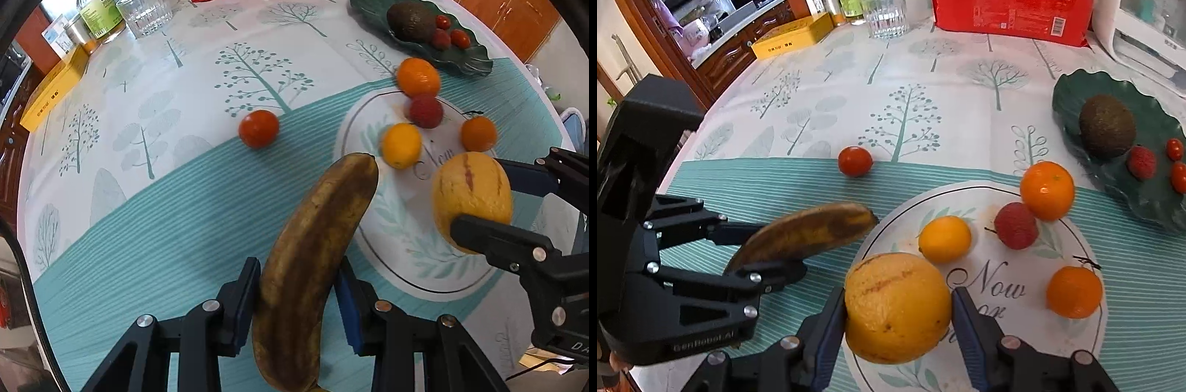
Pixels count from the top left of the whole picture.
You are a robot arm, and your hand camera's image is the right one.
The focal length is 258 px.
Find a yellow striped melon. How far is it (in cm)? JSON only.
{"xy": [896, 307], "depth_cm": 9.8}
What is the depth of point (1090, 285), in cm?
12.4
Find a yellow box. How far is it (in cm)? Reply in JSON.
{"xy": [793, 37], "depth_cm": 40.9}
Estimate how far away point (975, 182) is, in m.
0.21
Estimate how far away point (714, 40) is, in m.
0.84
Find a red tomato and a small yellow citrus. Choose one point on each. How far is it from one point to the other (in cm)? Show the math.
Red tomato: pixel (855, 161), depth ≈ 21.7 cm
Small yellow citrus: pixel (945, 239), depth ≈ 16.6 cm
Offset across the image ≈ 9.4 cm
Depth offset = 21.7 - 16.6 = 5.1 cm
Straight-line distance = √(offset across the image² + depth offset²) = √(9.4² + 5.1²) = 10.7 cm
